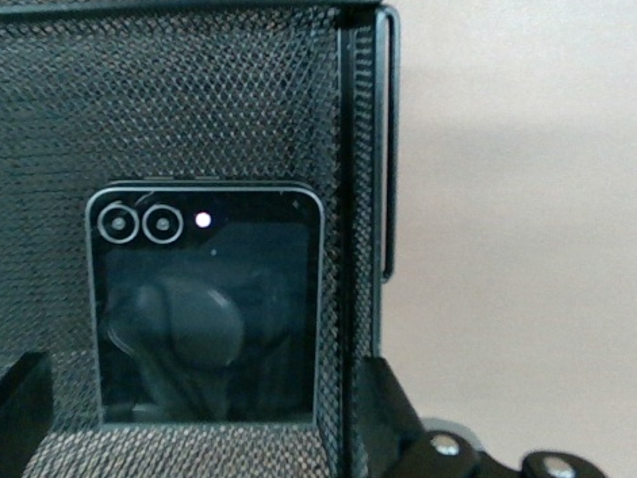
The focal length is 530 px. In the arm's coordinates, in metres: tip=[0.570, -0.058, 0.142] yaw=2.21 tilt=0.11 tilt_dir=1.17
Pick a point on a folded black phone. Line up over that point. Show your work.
Folded black phone: pixel (204, 305)
Where the gripper would land: (211, 362)
Offset right in the picture ≈ -0.001 m
Offset up in the picture ≈ 0.020 m
Picture right, in the arm's axes = (cos(yaw), sin(yaw)) = (cos(2.21), sin(2.21)) = (-0.597, 0.803)
Picture up, in the arm's axes = (-sin(yaw), cos(yaw)) = (-0.803, -0.597)
Move = offset right × picture right + offset up × picture up = -0.001 × (-0.597, 0.803) + 0.020 × (-0.803, -0.597) = (-0.015, -0.013) m
Target = tip + move = (0.570, -0.058) + (-0.015, -0.013) = (0.555, -0.071) m
Length of the move = √((-0.015)² + (-0.013)²) = 0.01985 m
Lined up before the move (within 0.02 m)? 0.01985 < 0.02, so yes
